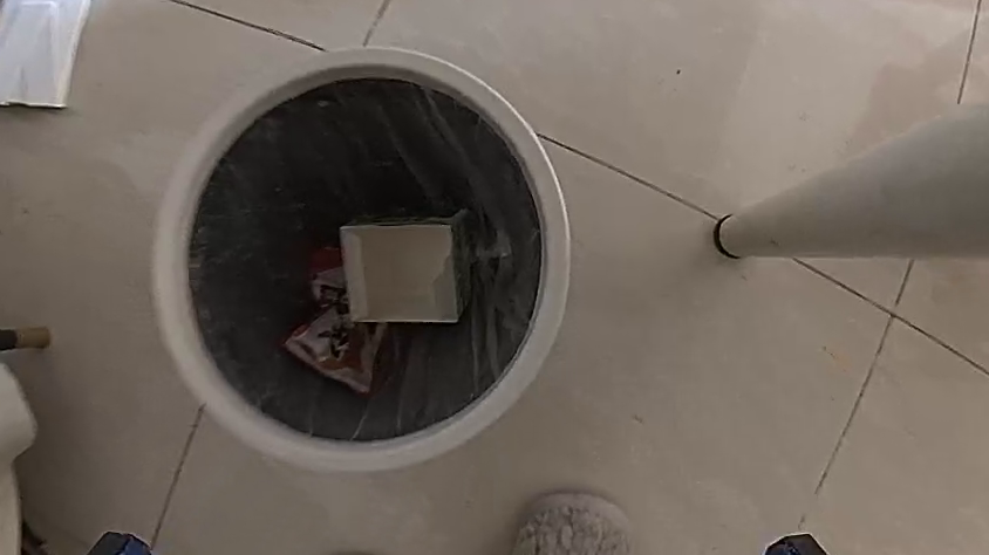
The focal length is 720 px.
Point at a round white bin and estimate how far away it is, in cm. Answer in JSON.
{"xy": [373, 132], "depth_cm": 51.9}
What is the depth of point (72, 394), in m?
0.78
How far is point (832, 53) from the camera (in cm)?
70.8
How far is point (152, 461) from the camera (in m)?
0.78
